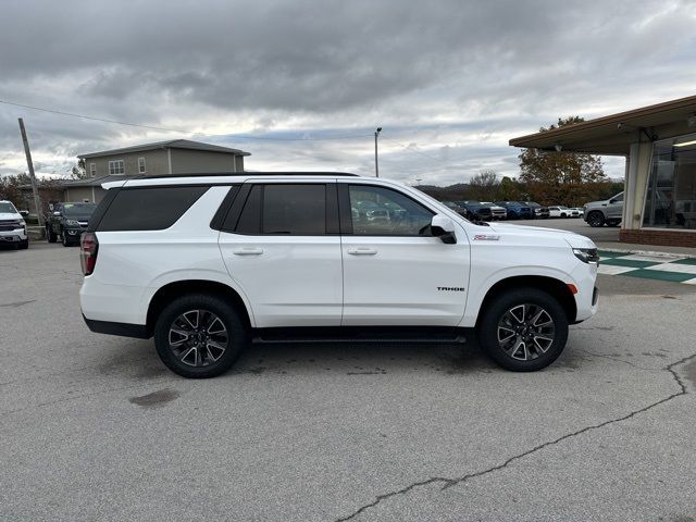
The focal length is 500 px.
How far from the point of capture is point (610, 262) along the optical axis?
11570 mm

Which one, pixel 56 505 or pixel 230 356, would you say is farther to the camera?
pixel 230 356

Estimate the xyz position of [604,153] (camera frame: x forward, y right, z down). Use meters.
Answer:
(18.83, 9.69, -4.05)

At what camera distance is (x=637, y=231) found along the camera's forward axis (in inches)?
580

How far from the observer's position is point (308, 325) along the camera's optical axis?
4.50 metres

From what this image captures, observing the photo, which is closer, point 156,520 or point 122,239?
point 156,520

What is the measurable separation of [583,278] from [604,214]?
858 inches

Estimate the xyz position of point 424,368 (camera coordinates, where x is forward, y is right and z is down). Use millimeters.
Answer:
(4742, 731, 1021)

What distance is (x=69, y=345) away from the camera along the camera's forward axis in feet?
18.6

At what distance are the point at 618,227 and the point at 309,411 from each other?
78.6ft

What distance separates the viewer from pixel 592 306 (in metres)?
4.59

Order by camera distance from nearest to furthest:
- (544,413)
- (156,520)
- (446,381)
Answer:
(156,520), (544,413), (446,381)

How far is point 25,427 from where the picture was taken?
3590 millimetres

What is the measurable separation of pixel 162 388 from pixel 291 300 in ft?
4.44

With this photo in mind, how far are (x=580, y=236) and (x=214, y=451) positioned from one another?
3.80 meters

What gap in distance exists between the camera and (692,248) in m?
13.1

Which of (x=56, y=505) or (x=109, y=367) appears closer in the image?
(x=56, y=505)

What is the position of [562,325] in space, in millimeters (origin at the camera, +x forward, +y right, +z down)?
(4484, 1936, 583)

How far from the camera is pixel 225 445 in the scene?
3.32 metres

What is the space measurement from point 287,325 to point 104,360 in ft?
6.87

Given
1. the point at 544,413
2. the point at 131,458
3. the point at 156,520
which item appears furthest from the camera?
the point at 544,413

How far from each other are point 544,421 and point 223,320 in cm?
274

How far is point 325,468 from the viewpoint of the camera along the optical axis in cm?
303
